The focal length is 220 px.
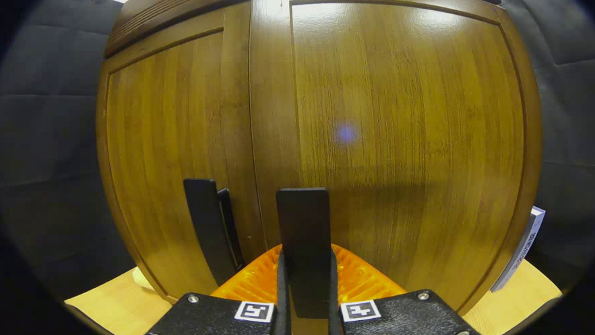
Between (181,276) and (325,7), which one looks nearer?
(325,7)

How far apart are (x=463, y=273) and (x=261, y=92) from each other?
0.285 meters

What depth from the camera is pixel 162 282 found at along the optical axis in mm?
259

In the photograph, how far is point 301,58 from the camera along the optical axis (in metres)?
0.143

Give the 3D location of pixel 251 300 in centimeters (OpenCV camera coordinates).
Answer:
(-2.0, 6.5, 7.5)

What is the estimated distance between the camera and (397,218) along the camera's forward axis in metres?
0.155

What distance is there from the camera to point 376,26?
12.6 centimetres

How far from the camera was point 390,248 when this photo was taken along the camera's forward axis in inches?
6.38

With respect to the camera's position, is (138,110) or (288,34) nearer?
(288,34)

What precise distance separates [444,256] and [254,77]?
9.76 inches

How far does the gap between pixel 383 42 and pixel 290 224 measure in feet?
0.530

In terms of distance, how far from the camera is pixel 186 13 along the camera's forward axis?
0.154 m

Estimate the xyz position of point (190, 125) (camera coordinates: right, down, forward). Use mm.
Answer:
(-100, -41, 179)

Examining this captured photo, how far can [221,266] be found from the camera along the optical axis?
0.164 metres

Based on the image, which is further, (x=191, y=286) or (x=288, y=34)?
(x=191, y=286)

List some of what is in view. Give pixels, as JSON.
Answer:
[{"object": "white booklet", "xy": [520, 247]}]

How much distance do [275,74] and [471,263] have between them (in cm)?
27.8

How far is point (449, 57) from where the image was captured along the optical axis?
0.387 ft
